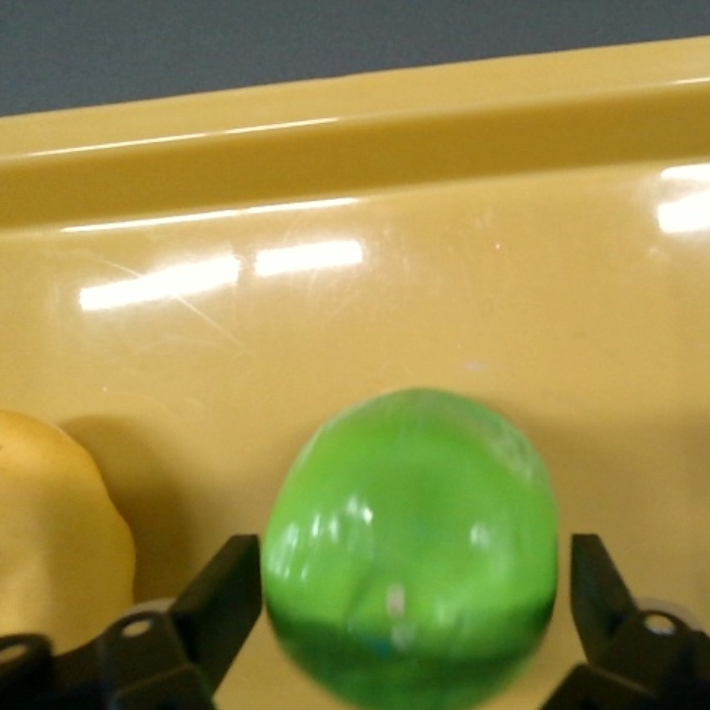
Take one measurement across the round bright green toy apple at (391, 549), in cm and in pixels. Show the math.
Physical size ≈ 6.5 cm
Edge pixels: (264, 549), (556, 549)
Size in the image = 556 - 264 = 292 px
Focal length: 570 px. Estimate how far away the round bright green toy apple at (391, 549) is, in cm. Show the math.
Depth = focal length · physical size / size in the image = 570 · 6.5 / 292 = 12.7 cm
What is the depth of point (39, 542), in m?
0.138
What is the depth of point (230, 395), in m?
0.189
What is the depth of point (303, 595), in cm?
11.9
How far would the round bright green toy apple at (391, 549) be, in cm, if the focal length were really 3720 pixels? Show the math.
Depth = focal length · physical size / size in the image = 3720 · 6.5 / 292 = 82.8 cm
